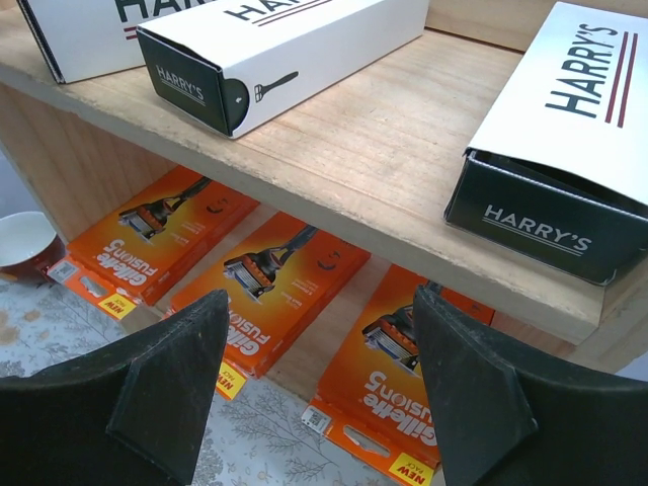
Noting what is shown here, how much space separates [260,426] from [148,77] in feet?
1.416

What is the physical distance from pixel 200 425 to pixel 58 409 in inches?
2.68

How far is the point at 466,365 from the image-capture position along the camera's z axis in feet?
0.308

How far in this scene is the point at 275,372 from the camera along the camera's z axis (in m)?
0.328

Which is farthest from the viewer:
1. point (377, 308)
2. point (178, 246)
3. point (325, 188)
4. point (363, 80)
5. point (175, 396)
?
point (178, 246)

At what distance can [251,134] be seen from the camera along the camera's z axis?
180 millimetres

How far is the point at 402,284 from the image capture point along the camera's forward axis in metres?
0.365

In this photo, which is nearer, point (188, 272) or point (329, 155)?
point (329, 155)

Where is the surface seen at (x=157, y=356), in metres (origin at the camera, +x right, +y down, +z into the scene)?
(-0.036, 0.024, 0.086)

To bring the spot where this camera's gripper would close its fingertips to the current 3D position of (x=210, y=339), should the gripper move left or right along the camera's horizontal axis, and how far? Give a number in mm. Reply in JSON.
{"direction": "left", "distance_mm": 34}

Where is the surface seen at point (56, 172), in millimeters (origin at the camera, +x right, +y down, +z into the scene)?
(-228, -64, 334)

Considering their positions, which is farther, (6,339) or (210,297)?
(6,339)

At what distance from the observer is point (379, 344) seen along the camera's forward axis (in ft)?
1.062

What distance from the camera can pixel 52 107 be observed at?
0.308 m

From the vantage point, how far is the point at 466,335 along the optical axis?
0.318 feet

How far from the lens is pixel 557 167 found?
11.5 centimetres

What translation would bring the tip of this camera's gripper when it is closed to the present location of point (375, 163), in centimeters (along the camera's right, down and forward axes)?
(2.3, -5.5, 2.0)

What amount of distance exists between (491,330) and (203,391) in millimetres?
83

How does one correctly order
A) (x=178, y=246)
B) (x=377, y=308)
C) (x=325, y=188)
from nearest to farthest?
(x=325, y=188)
(x=377, y=308)
(x=178, y=246)

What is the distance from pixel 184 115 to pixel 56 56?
0.073 meters

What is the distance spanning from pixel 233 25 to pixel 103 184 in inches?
10.73

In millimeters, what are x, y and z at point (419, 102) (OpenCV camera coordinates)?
(49, -75, 205)

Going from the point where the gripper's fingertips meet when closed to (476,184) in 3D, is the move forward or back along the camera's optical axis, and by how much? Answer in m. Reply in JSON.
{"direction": "back", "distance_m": 0.022}

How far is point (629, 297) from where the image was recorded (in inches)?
4.48

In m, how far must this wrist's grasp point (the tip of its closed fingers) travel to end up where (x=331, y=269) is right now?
0.224

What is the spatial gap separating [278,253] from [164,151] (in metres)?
0.207

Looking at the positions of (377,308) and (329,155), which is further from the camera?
(377,308)
